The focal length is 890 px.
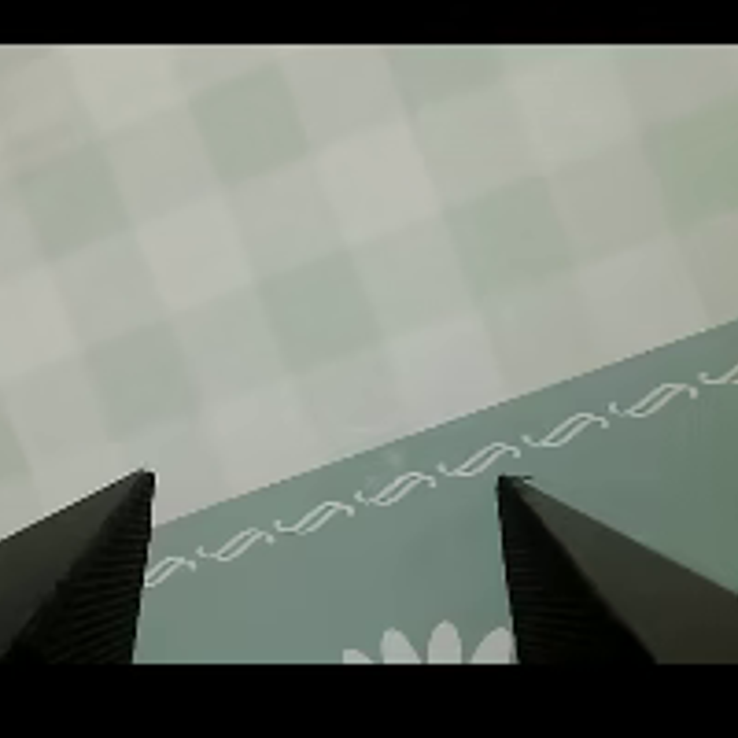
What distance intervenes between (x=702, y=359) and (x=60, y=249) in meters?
0.256

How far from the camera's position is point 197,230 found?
1.152 ft

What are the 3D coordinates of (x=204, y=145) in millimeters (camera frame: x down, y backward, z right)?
(-88, -348, -65)

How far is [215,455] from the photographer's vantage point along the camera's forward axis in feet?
1.174

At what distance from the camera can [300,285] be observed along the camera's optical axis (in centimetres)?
35.0

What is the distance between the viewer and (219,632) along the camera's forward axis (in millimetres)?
364

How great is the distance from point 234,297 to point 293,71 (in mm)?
91

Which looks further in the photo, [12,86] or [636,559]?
[12,86]

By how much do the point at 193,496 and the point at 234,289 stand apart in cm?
8.6

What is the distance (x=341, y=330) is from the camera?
35.0 cm

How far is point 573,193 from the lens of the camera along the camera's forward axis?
339 mm

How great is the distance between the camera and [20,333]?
36.1 centimetres

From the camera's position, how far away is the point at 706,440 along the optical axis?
1.126 feet

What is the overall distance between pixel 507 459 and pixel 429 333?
58 mm

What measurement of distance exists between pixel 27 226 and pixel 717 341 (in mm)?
276

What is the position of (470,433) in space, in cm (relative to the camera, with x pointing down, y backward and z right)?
(2.5, -35.0, 4.0)

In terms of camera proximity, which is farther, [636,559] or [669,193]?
[669,193]

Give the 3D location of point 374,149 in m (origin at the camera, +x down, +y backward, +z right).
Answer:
(-0.085, -0.343, 0.002)

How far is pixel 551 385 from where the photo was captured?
0.346 metres

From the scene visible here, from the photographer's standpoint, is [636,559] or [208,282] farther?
[208,282]

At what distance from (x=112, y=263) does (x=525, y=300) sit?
165 millimetres
